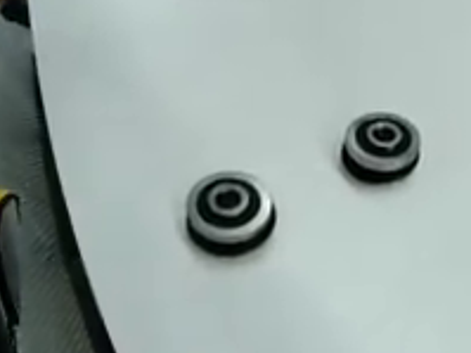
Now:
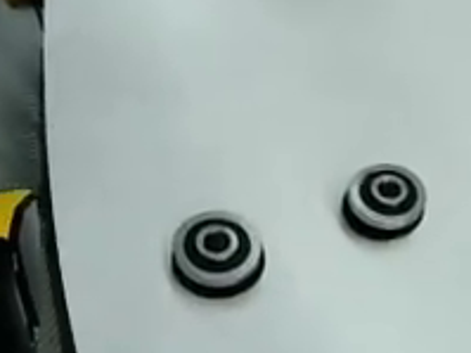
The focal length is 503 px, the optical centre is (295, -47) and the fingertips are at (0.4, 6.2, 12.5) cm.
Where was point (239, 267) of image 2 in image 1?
[251, 221]
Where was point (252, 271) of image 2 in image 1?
[264, 225]
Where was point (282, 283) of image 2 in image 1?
[292, 234]
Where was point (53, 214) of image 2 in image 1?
[63, 196]
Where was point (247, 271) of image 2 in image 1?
[259, 225]
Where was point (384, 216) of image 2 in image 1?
[382, 159]
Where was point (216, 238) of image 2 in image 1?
[227, 196]
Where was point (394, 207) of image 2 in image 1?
[390, 150]
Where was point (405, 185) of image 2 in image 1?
[399, 130]
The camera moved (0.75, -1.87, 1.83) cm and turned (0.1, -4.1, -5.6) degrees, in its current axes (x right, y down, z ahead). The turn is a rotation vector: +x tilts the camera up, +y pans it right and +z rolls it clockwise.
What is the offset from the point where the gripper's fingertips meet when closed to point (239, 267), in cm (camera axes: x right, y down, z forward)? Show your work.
Match in image 1: (251, 221)
Lens distortion: too large to triangulate
Depth by eye ≈ 19.7 cm
Right of the camera ≈ -2.6 cm
Down from the camera ≈ 14.3 cm
From the fingertips = (right, down, depth) - fingertips = (-2.6, 14.3, 19.7) - (0.4, 6.2, 12.5) = (-3.0, 8.1, 7.2) cm
Would closing now pinch that exact spot? no
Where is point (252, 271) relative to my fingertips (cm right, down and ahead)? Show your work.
Match in image 1: (264, 225)
Lens distortion: too large to triangulate
Depth by eye ≈ 19.8 cm
Right of the camera ≈ -2.0 cm
Down from the camera ≈ 14.6 cm
From the fingertips = (right, down, depth) - fingertips = (-2.0, 14.6, 19.8) - (0.4, 6.2, 12.5) = (-2.4, 8.4, 7.3) cm
Would closing now pinch that exact spot? no
